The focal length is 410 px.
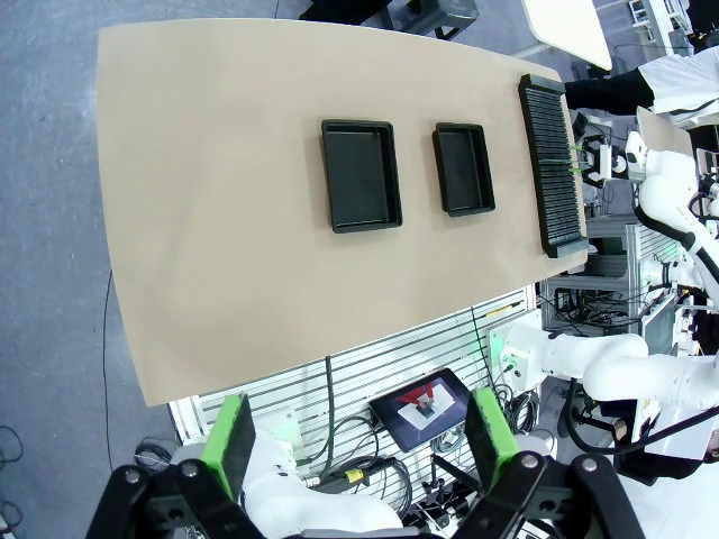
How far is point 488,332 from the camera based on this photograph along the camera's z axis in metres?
1.061

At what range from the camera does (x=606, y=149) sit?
0.783 m

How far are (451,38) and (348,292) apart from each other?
1679 mm

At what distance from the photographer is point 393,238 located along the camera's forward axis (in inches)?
30.35

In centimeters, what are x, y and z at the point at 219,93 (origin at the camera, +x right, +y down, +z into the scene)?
(-21.0, -29.0, 57.3)

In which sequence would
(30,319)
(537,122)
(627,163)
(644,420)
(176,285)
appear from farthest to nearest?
1. (644,420)
2. (30,319)
3. (537,122)
4. (627,163)
5. (176,285)

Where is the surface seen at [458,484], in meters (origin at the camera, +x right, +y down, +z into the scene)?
(0.300, 0.585, 1.023)

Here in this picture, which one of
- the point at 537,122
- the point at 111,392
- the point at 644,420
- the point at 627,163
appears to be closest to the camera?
the point at 627,163

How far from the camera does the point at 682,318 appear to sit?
1991mm

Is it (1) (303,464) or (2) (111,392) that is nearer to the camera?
(1) (303,464)

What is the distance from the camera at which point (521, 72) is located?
3.204 feet

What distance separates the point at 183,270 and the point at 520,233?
812 millimetres

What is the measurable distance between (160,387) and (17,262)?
105.4 cm

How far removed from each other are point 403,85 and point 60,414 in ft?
5.064

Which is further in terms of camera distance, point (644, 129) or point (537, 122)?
point (644, 129)

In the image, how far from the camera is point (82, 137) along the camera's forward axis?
1166 mm

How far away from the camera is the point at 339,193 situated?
68.5 cm

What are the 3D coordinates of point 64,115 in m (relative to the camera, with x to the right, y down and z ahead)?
(-1.036, -0.585, 1.114)

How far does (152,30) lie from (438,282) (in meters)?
0.723

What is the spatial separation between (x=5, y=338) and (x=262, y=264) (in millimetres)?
1199

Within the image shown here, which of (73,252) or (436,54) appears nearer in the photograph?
(436,54)

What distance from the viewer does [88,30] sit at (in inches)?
43.12

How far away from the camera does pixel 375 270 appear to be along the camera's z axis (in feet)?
2.461
